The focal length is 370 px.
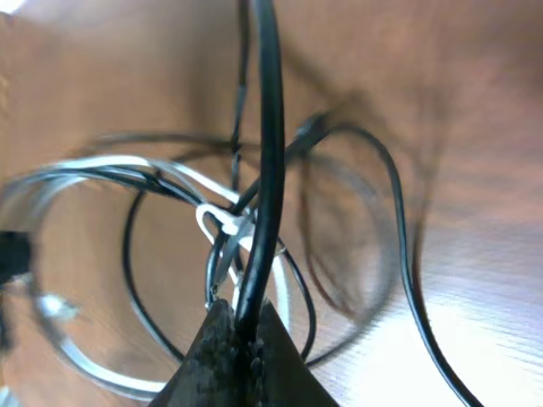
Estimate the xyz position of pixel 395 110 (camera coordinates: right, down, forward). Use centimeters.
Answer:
(7.4, -5.7, 23.0)

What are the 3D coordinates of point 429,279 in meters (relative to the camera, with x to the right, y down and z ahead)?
(0.090, 0.044, 0.219)

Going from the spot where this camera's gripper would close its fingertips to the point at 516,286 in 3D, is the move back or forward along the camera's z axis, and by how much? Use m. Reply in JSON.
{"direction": "forward", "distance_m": 0.100}

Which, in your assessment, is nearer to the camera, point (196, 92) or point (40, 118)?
point (196, 92)

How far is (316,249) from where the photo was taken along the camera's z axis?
0.265m

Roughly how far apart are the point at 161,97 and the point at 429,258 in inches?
11.73

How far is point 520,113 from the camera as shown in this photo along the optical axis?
7.61 inches

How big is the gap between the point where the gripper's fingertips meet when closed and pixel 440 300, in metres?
0.161

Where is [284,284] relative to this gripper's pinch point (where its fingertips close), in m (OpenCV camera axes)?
(0.019, 0.027, 0.187)

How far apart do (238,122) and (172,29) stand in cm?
14.4

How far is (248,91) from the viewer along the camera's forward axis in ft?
0.996

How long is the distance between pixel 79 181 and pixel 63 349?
0.269 meters

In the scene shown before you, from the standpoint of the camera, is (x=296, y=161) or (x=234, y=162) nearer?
(x=296, y=161)

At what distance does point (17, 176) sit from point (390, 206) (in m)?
0.727

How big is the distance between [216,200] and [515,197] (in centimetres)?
21.7

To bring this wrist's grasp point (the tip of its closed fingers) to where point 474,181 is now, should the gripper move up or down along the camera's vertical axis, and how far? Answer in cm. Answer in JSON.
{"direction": "up", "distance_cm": 4.6}

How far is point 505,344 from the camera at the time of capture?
19.8cm

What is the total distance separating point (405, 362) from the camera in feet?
0.747

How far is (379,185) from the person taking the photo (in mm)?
237

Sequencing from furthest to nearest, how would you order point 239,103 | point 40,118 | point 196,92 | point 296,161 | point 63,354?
1. point 40,118
2. point 63,354
3. point 196,92
4. point 239,103
5. point 296,161

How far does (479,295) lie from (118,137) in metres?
0.398

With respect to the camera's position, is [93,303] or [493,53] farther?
[93,303]

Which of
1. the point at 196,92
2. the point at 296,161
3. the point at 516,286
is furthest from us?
the point at 196,92

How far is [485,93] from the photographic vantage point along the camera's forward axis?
0.202m

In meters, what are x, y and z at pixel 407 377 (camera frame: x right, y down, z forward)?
(0.081, 0.103, 0.227)

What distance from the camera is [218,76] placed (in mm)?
325

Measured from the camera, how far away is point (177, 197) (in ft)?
1.191
